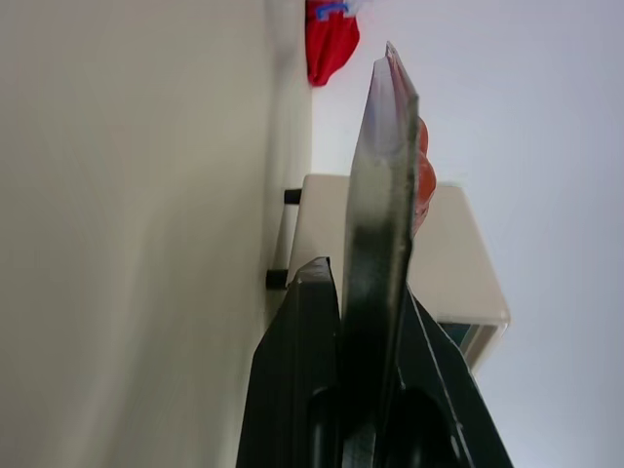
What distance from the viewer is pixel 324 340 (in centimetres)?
6.4

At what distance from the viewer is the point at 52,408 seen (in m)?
0.064

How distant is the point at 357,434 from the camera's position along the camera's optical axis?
0.062 m

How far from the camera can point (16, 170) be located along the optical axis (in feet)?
0.176

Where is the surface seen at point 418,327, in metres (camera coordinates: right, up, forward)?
(0.019, -0.016, 0.067)

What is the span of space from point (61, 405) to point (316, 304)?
0.048 meters

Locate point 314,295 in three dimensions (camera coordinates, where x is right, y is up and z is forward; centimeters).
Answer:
(0.1, -1.2, 7.4)

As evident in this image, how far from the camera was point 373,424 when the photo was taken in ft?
0.198

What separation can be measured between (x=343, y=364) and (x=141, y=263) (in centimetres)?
4.4

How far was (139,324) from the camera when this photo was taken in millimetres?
77

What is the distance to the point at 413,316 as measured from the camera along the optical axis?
0.070m

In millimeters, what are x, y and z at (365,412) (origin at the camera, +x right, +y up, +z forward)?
(9, -28, 61)

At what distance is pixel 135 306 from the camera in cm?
7.5

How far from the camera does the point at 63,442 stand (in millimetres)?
67
